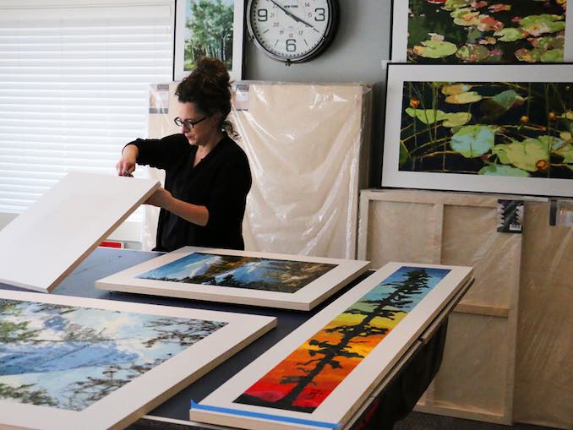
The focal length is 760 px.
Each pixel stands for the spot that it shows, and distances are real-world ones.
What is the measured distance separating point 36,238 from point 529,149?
2.18m

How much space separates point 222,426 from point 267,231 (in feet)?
8.23

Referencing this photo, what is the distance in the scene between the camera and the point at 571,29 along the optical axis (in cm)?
323

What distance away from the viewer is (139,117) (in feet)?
14.0

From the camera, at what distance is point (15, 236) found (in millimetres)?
2062

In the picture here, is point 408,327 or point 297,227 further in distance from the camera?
point 297,227

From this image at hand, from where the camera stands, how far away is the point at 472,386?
3.38 metres

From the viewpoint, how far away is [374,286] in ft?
6.04

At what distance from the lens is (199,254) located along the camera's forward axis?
7.30 ft

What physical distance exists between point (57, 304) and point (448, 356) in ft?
7.17

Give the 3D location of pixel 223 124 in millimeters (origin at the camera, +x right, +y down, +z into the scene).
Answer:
(-219, -315, 2650)

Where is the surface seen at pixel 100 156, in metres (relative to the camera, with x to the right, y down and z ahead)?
(-1.07, -0.34, 4.39)

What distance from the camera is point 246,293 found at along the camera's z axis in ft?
5.73

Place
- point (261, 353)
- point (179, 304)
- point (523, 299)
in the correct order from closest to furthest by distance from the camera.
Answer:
point (261, 353) < point (179, 304) < point (523, 299)

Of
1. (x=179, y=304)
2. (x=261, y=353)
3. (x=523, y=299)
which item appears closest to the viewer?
(x=261, y=353)

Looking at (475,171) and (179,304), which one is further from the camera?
(475,171)

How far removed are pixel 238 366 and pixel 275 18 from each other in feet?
8.50

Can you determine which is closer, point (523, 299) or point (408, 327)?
point (408, 327)

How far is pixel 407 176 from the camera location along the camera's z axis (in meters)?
3.48

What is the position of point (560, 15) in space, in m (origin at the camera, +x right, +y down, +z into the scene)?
(1.17, -0.85, 3.24)

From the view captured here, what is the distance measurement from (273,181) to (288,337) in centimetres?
214

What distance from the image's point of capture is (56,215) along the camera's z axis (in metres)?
2.11

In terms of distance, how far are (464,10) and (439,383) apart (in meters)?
1.67
